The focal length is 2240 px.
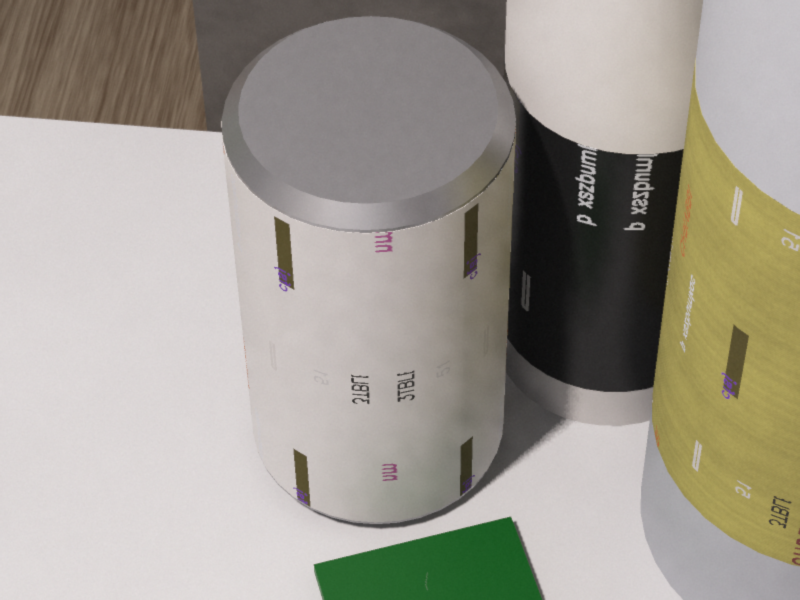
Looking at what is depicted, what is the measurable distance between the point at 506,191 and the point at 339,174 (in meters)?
0.041

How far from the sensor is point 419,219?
1.580 ft

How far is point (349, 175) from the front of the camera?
485 millimetres

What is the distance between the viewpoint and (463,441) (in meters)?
0.555

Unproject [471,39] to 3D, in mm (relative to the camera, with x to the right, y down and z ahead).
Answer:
(35, -128, 1096)

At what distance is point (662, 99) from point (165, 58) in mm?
1513

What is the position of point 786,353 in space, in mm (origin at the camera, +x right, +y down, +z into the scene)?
(80, 11, 464)

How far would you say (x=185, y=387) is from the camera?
602 mm

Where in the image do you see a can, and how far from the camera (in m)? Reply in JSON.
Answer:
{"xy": [373, 262], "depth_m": 0.489}

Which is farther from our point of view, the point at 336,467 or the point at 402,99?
the point at 336,467

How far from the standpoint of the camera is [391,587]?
1.827 ft

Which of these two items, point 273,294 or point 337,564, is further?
point 337,564

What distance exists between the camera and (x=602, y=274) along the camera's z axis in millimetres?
545

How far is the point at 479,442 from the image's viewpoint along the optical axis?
563mm

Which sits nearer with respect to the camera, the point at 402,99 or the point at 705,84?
the point at 705,84

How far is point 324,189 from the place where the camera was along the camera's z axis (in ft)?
1.583

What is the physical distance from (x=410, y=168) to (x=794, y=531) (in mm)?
121

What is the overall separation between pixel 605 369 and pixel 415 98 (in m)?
0.109
